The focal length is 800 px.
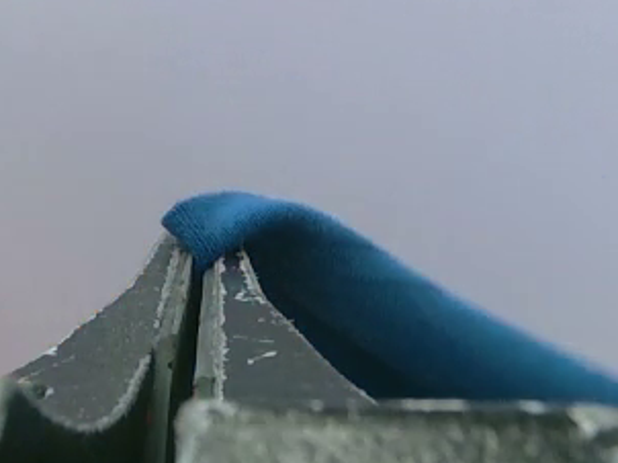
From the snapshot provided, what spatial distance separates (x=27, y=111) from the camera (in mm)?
646

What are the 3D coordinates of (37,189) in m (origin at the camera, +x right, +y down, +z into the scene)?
(-0.233, -0.036, 0.672)

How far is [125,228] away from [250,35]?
0.674 feet

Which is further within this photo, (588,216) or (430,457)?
(588,216)

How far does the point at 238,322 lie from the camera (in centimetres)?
9.8

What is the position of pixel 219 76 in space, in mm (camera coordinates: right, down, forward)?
(-79, -137, 701)

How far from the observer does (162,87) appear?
684mm

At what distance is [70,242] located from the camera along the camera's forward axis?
0.700 meters

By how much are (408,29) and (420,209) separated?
7.30 inches

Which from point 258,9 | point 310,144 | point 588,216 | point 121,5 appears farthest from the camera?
point 588,216

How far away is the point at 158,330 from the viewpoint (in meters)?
0.095

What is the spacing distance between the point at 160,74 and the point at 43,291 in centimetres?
22.0

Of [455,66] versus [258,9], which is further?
[455,66]

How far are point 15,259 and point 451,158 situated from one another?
0.435 meters

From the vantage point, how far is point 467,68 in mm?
796

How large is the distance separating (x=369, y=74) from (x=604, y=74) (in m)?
0.277

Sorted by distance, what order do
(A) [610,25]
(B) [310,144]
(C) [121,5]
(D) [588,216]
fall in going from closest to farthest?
(C) [121,5], (B) [310,144], (A) [610,25], (D) [588,216]

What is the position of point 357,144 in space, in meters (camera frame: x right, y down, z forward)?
(0.046, -0.085, 0.777)

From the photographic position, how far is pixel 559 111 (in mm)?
858

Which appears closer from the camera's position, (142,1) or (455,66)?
(142,1)

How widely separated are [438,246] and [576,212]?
0.565 ft

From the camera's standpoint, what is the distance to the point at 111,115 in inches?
26.57

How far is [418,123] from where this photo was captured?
796mm
